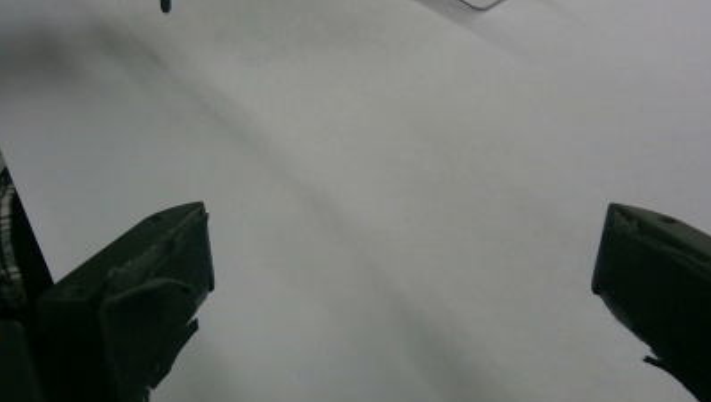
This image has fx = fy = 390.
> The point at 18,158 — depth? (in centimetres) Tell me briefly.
Depth: 22.5 centimeters.
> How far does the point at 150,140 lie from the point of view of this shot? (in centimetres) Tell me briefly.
22.6 centimeters or so.
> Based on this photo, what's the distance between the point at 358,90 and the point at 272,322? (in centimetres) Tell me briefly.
About 14.4 centimeters.
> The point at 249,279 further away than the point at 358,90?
no
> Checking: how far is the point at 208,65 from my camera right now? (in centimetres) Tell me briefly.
Close to 25.8 centimeters.
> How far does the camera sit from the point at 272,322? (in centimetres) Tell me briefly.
Roughly 17.0 centimeters from the viewpoint.
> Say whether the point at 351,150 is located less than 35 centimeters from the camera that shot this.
yes
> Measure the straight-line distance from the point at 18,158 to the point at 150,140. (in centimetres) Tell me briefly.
My estimate is 7.5 centimeters.
